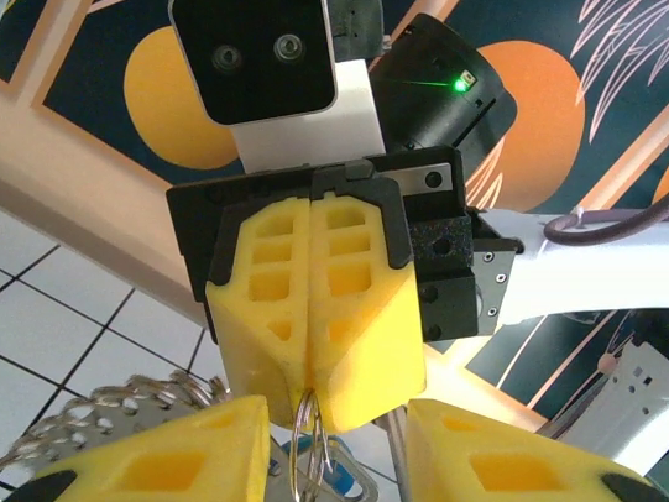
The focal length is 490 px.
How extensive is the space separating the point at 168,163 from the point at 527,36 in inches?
18.93

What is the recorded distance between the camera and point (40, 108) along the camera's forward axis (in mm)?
598

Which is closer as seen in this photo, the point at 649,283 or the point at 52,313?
the point at 649,283

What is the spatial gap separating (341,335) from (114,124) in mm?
610

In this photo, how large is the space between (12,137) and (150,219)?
0.636 feet

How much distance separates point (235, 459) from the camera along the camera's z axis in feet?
0.226

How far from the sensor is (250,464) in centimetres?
7.6

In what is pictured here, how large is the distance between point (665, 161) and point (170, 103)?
2.191 feet

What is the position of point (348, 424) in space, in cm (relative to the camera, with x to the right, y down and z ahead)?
(0.3, 3.6, 10.1)

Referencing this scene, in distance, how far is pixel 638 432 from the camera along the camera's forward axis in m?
0.385

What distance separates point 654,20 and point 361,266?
68.1 cm

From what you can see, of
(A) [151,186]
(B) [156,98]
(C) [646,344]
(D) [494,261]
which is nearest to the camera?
(D) [494,261]

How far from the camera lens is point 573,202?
2.245ft

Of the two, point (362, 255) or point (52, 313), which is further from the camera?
point (52, 313)

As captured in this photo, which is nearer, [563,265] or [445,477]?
[445,477]

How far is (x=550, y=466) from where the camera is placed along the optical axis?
68mm

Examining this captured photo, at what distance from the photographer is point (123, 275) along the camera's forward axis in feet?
2.111

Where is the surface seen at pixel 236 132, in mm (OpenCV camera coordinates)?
(-34, -41, 168)

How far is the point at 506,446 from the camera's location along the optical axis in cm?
7.2

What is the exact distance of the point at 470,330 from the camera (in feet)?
0.586

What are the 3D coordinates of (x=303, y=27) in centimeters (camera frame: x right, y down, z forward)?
(-0.9, -6.3, 13.7)

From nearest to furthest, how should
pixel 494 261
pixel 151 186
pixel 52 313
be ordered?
pixel 494 261 → pixel 52 313 → pixel 151 186
